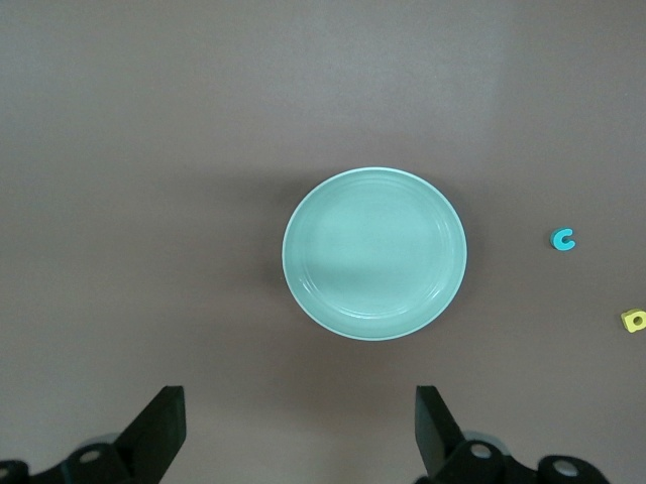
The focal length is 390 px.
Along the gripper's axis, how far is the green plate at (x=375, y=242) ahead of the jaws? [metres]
0.279 m.
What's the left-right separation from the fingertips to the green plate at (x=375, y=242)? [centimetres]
Right: 6.5 cm.
